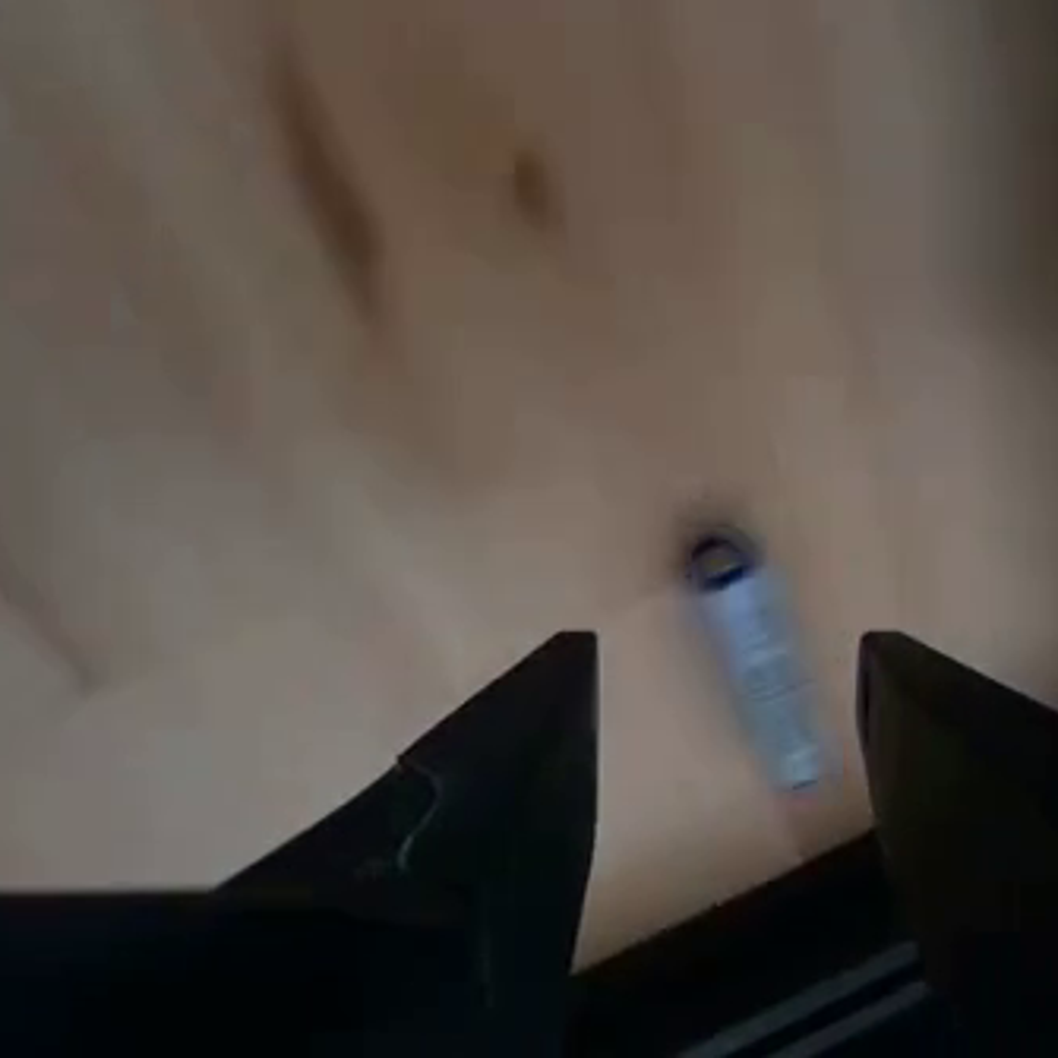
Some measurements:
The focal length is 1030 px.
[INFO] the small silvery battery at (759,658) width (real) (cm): 1.2
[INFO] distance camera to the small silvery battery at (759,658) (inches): 5.7
